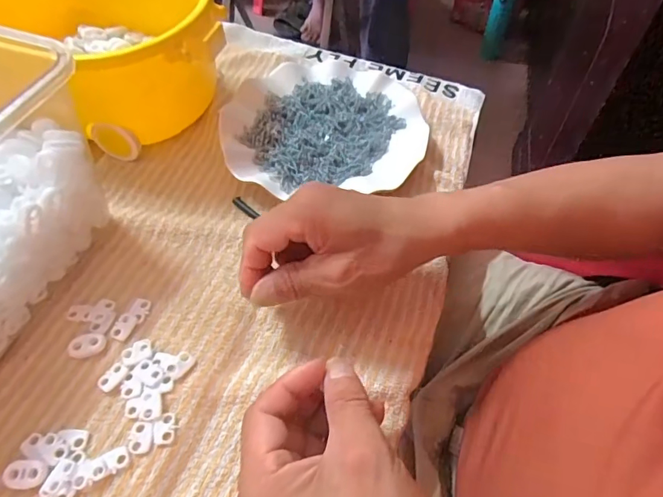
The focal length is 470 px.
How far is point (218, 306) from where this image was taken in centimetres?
34.6

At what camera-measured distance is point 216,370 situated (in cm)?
32.0

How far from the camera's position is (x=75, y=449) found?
29.0 centimetres

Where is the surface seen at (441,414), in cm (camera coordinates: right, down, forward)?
(8.6, 12.8, 35.5)

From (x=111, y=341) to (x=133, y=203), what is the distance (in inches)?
4.83

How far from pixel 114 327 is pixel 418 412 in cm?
22.9

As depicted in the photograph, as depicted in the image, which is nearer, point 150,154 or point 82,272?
point 82,272

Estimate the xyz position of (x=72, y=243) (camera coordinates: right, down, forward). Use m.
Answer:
(-0.181, -0.004, 0.346)

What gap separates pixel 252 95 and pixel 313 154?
96 mm

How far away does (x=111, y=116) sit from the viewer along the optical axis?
390 mm

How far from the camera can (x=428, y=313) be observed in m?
0.35

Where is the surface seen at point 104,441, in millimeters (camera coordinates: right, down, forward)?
(-136, 116, 295)

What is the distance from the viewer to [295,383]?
247mm

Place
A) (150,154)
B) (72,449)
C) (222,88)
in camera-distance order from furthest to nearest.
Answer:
(222,88), (150,154), (72,449)

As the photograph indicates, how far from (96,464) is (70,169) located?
0.597ft

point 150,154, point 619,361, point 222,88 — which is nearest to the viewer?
point 619,361

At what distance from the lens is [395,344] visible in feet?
1.07

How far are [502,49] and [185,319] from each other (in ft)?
4.93

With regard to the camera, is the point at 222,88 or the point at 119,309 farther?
the point at 222,88

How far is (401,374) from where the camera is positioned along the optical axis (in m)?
0.32

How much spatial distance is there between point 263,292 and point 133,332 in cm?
10.4

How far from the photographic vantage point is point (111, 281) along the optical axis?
1.180 ft

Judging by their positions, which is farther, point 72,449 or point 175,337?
point 175,337
